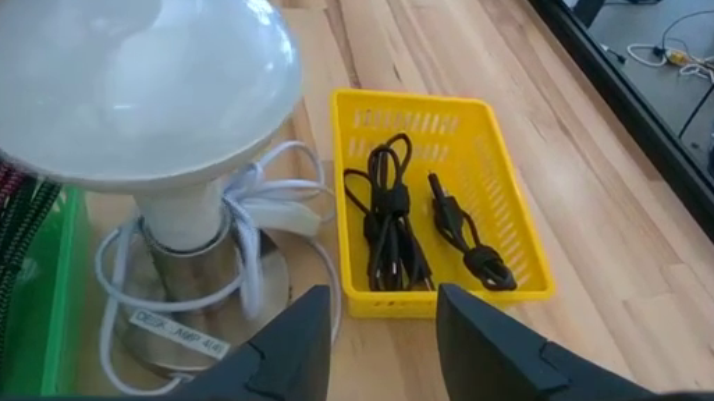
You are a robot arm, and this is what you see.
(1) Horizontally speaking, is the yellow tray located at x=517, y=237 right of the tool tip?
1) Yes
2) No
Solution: 1
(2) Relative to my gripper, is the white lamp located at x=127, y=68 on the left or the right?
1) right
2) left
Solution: 2
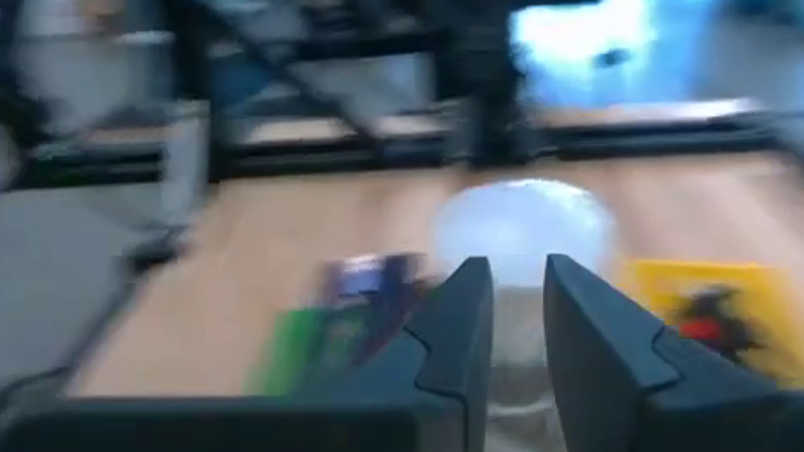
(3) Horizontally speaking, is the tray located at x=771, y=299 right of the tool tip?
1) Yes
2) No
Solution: 1
